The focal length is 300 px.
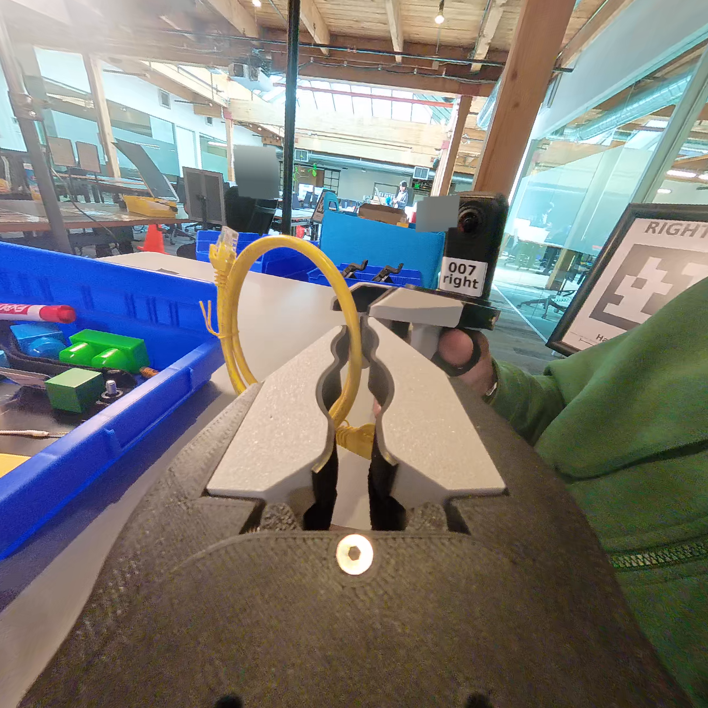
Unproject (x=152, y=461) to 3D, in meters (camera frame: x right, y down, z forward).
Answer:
(-0.149, 0.079, 0.219)

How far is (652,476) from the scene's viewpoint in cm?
20.6

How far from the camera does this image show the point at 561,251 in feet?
13.101

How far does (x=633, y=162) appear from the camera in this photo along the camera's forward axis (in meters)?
2.958

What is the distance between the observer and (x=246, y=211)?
2210 mm

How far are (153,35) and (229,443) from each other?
285.19 inches

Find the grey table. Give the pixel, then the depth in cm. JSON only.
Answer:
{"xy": [287, 306], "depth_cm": 54.9}

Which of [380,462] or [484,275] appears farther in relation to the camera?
[484,275]

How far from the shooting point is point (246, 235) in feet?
3.028

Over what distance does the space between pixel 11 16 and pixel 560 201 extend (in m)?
5.033

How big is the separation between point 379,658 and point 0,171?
405.0 cm

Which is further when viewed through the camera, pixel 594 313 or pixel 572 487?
pixel 594 313

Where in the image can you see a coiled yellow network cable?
[302,245]

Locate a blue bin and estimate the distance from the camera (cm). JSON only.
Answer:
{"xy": [114, 440], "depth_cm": 18.1}

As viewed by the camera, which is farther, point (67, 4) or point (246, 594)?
point (67, 4)

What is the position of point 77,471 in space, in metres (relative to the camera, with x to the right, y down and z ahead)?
(-0.155, 0.066, 0.167)

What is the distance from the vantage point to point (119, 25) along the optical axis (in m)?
0.529

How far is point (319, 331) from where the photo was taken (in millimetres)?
470

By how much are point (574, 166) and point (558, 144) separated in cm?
61.9

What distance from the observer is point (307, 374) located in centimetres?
9.8

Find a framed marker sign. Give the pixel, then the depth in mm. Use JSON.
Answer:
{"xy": [651, 276], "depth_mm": 538}

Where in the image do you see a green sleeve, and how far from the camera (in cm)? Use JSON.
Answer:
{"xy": [613, 402], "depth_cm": 26.2}
